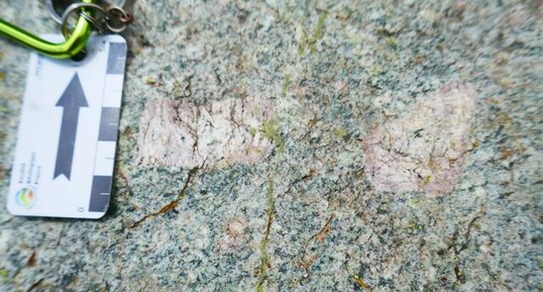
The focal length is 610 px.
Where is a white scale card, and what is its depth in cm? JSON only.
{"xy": [70, 132], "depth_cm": 17.6}
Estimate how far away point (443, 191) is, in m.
0.17
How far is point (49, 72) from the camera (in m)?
0.18
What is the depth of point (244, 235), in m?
0.17
